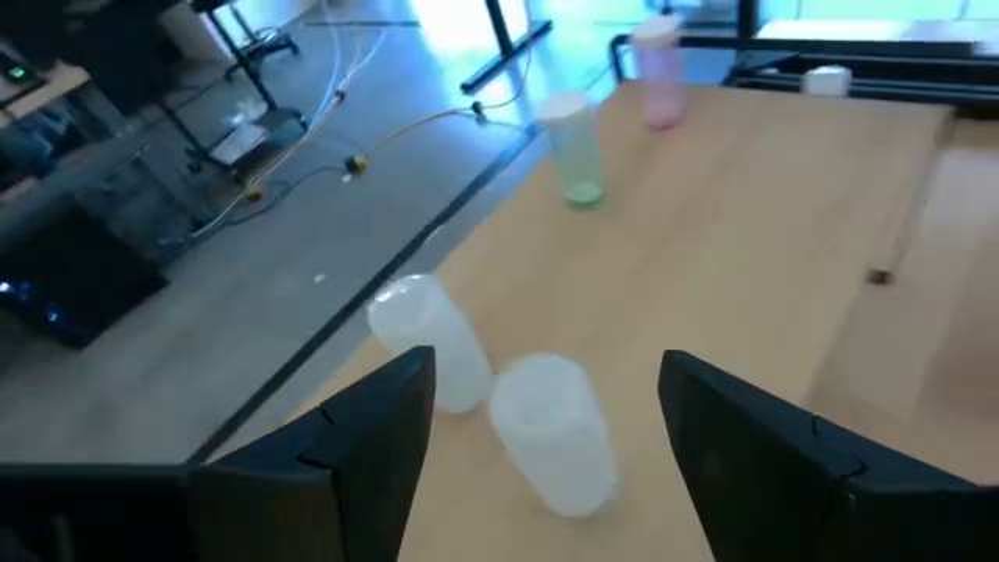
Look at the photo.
[request] Am I supposed to move up or down in my camera frame to point at the bottle located at x=657, y=32?
[reply] Up.
[request] Should the hand be moved left or right to match up with the bottle located at x=657, y=32?
[reply] Right.
[request] I need the approach-axis distance from the fingertips to the bottle located at x=657, y=32. In meters, please.
[reply] 0.218 metres.
